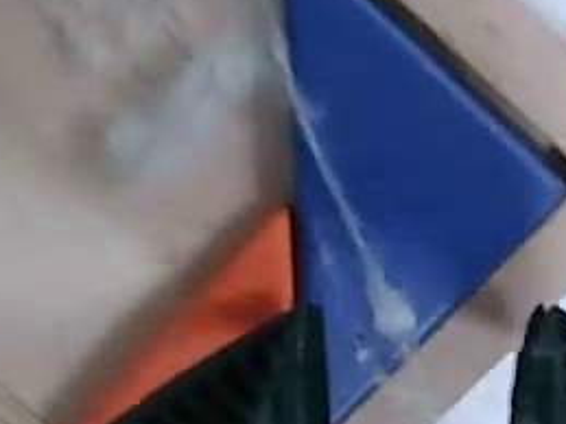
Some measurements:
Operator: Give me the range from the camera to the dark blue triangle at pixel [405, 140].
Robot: 12.2 cm
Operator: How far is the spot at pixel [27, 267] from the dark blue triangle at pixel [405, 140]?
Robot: 5.4 cm
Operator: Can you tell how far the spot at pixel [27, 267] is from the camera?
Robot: 13.6 cm
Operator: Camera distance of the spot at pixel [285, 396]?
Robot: 11.5 cm
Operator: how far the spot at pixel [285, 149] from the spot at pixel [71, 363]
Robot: 4.3 cm
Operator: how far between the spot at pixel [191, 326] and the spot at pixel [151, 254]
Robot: 1.1 cm
